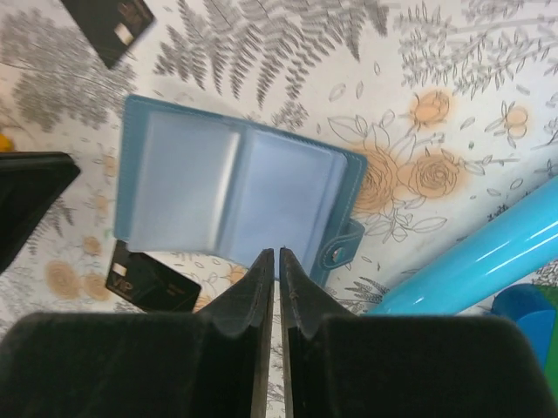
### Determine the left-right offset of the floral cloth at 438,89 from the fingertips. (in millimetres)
right by 93

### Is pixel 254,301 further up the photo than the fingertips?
no

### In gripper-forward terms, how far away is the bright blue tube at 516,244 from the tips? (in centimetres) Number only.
1.9

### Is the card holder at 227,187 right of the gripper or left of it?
left

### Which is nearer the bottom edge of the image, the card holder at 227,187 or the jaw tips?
the jaw tips

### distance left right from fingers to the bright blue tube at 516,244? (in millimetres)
right by 123

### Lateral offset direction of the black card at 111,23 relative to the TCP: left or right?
left

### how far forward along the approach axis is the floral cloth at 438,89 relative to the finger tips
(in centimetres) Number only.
9.8

